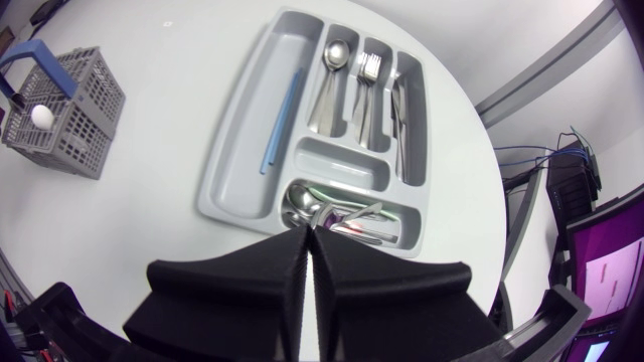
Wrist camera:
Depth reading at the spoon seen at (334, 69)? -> Roughly 36.4 cm from the viewpoint.
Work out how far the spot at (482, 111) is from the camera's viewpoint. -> Somewhere near 47.5 cm.
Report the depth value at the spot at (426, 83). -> Somewhere near 34.8 cm.
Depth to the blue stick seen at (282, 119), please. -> It's about 31.2 cm away.
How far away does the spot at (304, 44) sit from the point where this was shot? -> Somewhere near 37.8 cm.
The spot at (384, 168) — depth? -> 29.2 cm.
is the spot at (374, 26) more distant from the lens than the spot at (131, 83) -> Yes
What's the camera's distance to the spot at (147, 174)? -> Roughly 24.7 cm.
